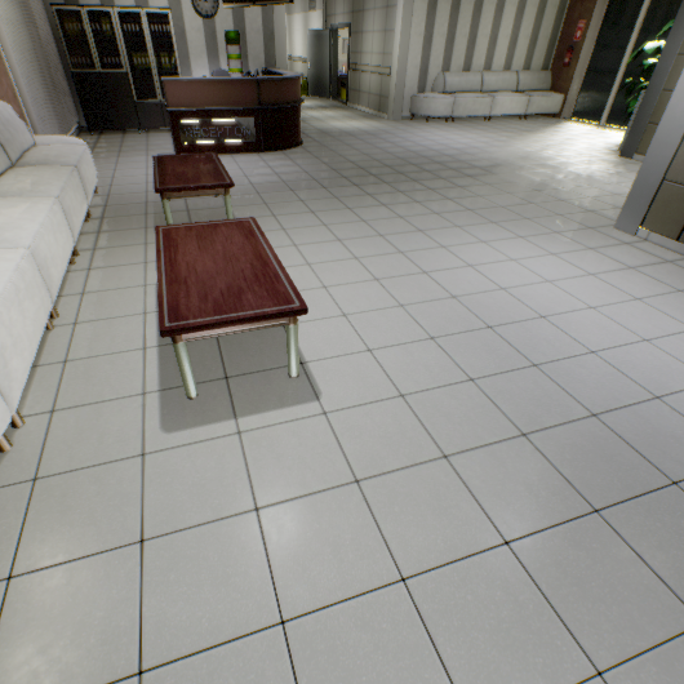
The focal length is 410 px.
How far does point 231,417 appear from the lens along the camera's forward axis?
7.65 ft

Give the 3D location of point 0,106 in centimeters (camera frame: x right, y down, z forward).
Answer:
(-398, -272, 482)

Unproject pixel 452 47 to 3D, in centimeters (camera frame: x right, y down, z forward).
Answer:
(291, -781, 1167)

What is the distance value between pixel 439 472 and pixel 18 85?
7.65 metres

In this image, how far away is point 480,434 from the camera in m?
2.31

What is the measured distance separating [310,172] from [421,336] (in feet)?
16.3

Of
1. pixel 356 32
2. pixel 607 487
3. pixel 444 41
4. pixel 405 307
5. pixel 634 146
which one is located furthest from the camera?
pixel 356 32

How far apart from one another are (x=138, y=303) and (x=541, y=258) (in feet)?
12.7

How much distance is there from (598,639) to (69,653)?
190cm

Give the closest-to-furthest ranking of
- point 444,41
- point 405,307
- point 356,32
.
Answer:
point 405,307 < point 444,41 < point 356,32

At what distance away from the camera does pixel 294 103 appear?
26.7ft

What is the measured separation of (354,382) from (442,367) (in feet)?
2.04

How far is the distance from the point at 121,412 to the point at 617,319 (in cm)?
368

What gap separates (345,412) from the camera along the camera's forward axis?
241 centimetres

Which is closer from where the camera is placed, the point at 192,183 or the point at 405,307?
the point at 405,307

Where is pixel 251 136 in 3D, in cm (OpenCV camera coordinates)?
(-172, -382, 793)

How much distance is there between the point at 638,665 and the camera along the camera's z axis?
1.43m

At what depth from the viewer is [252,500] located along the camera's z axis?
1894 millimetres

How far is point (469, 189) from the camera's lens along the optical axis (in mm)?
6437

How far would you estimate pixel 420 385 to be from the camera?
8.65 feet

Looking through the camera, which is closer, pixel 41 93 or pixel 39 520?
pixel 39 520

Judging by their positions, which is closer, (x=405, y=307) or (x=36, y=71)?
(x=405, y=307)

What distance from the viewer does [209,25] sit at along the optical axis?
9.55m
